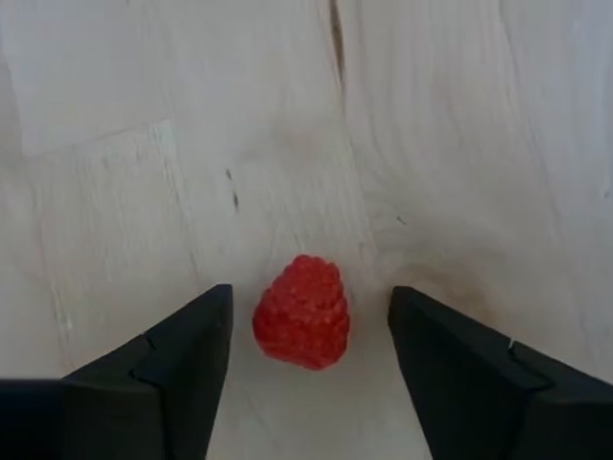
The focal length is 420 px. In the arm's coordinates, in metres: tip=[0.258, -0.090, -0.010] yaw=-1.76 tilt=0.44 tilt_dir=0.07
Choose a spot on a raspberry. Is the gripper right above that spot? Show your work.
Raspberry: pixel (303, 313)
Where the gripper would land: (308, 306)
Offset right in the image ≈ 0.000 m
Offset up in the image ≈ 0.000 m
Image right, in the arm's axes = (cos(yaw), sin(yaw)) = (cos(-1.76), sin(-1.76)) = (-0.188, -0.982)
Image up, in the arm's axes = (-sin(yaw), cos(yaw)) = (0.982, -0.188)
Move = offset right · image right + offset up · image up = 0.000 · (-0.188, -0.982) + 0.000 · (0.982, -0.188) = (0.000, 0.000) m
Target = tip + move = (0.258, -0.090) + (0.000, 0.000) = (0.258, -0.090) m
Length of the move = √(0.000² + 0.000²) = 0.000 m
Lined up (within 0.02 m)? 0.000 < 0.02, so yes
